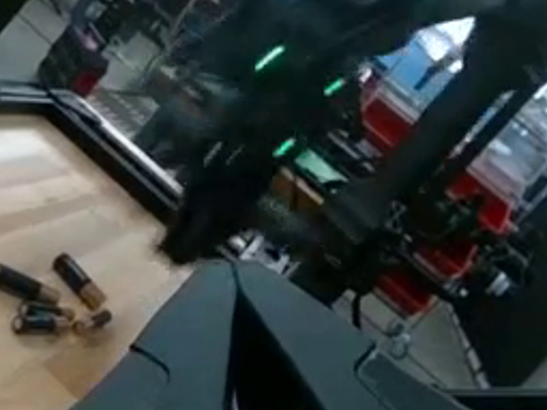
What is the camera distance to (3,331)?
408 mm

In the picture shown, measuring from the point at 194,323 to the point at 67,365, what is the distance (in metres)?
0.38

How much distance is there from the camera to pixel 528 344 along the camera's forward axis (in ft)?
14.43

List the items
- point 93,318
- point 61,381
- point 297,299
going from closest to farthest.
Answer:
1. point 297,299
2. point 61,381
3. point 93,318

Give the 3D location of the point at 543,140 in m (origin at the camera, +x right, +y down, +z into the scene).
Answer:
(1.683, -0.415, 4.649)

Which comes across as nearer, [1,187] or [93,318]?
[93,318]

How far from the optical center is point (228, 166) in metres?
0.53

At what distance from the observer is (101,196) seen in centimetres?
71.6

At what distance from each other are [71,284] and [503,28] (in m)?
0.45

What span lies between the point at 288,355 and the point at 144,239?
2.109 feet

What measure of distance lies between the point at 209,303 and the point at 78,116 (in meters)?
0.78

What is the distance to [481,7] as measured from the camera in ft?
1.99

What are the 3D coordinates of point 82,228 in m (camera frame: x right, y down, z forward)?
(-0.173, 0.021, 0.613)

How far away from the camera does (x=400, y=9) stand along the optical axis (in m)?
0.52

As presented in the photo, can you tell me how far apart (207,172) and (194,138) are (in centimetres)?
4.0

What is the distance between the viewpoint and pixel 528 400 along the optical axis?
769mm

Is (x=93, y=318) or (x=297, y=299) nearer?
(x=297, y=299)

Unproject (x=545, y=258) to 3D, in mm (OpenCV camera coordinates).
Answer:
(1605, 314, 4438)

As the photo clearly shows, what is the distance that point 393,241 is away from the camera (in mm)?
769

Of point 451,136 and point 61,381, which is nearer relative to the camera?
point 61,381

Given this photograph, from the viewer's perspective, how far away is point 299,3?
0.50m

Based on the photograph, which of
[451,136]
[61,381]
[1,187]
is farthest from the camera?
[451,136]
